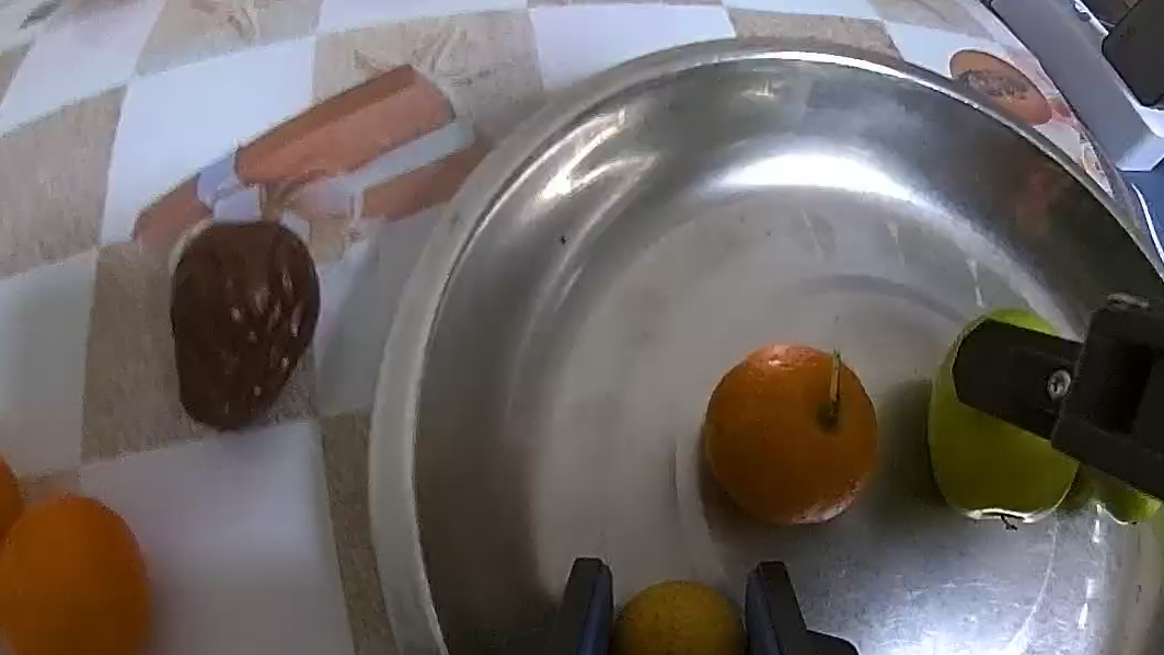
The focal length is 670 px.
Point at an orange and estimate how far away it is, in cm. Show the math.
Pixel: (790, 434)
Endpoints: (790, 345), (790, 523)
Apparent size = 523 - 345 = 178 px
True size ≈ 3.6 cm
Depth = focal length × true size / apparent size = 670 × 3.6 / 178 = 13.6 cm
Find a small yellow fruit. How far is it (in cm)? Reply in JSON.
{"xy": [680, 632], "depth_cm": 10.8}
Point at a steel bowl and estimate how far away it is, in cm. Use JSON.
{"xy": [704, 206], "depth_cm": 17.2}
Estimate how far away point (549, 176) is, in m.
0.138
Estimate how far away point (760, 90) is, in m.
0.165
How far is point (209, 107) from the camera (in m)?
0.148
